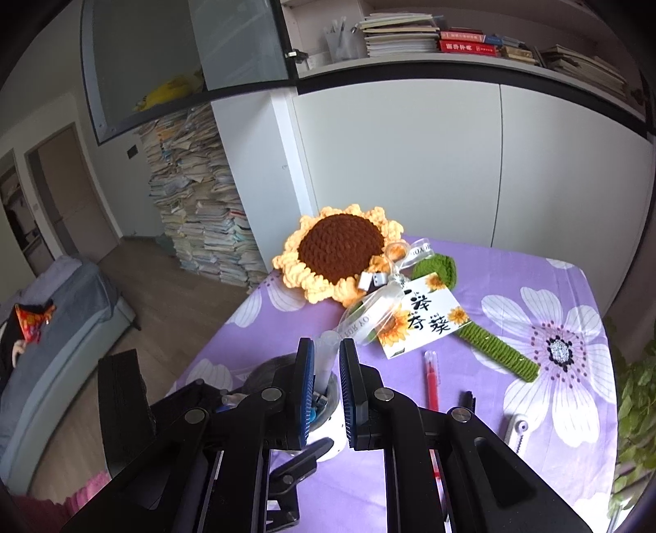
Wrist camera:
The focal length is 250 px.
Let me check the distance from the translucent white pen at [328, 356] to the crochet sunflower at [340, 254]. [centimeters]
Roughly 23.1 centimeters.
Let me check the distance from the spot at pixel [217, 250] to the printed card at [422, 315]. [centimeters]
Roughly 117.3 centimeters.
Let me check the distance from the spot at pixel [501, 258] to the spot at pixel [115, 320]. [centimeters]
Roughly 160.6 centimeters.
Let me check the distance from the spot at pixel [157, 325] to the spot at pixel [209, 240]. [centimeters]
Roughly 58.6 centimeters.
